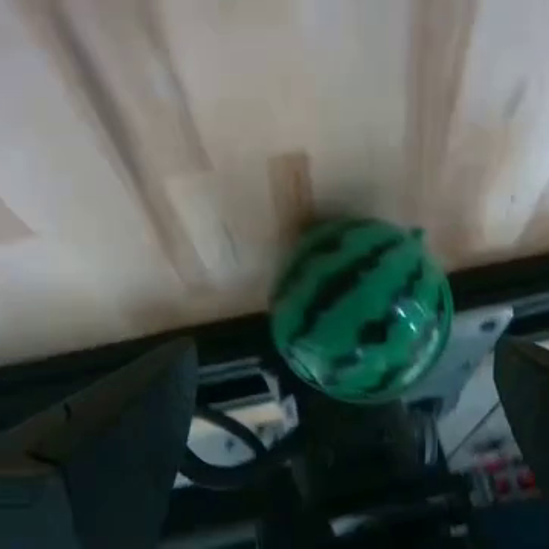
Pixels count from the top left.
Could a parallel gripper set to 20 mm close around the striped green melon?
No.

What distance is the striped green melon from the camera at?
144 mm.

